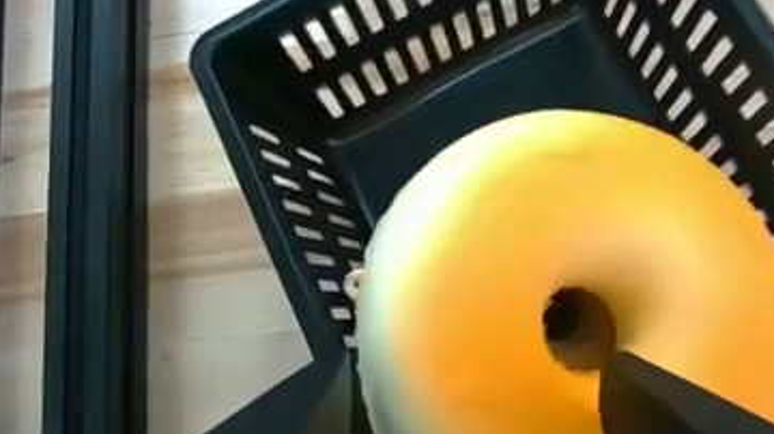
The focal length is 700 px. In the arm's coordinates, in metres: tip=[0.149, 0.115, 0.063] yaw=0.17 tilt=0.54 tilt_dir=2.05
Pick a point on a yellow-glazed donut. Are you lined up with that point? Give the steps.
Yellow-glazed donut: pixel (474, 293)
Where the gripper would land: (481, 376)
Offset right in the picture ≈ -0.002 m
Offset up in the picture ≈ 0.013 m
Picture right, in the arm's axes = (cos(yaw), sin(yaw)) = (cos(0.17), sin(0.17)) = (0.986, 0.169)
Picture up, in the arm's axes = (-sin(yaw), cos(yaw)) = (-0.169, 0.986)
Move = offset right · picture right + offset up · picture up = -0.002 · (0.986, 0.169) + 0.013 · (-0.169, 0.986) = (-0.004, 0.012) m
Goal = tip + move = (0.149, 0.115) + (-0.004, 0.012) = (0.145, 0.127) m
Distance to move = √((-0.004)² + 0.012²) = 0.013 m
Lined up (within 0.02 m)? 0.013 < 0.02, so yes
